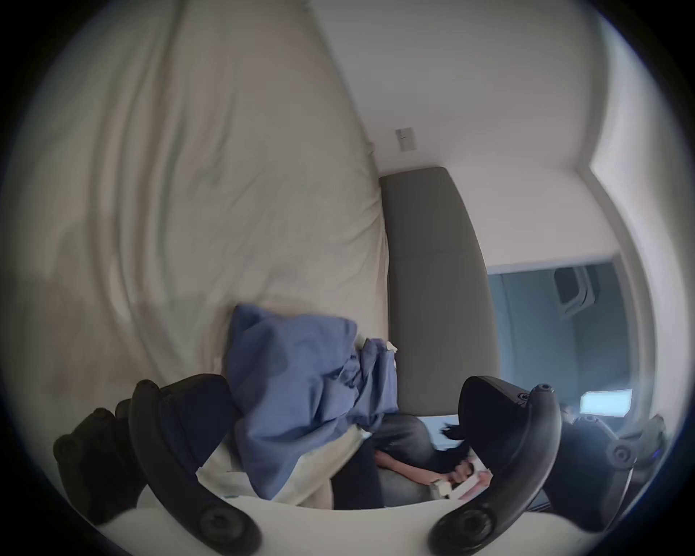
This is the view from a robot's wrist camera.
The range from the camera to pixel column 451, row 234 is 98.4 cm.
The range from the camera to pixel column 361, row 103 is 91.0 cm.
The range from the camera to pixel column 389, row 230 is 115.3 cm.
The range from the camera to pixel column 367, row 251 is 57.1 cm.
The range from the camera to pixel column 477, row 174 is 119.1 cm.
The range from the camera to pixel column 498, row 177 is 111.5 cm.
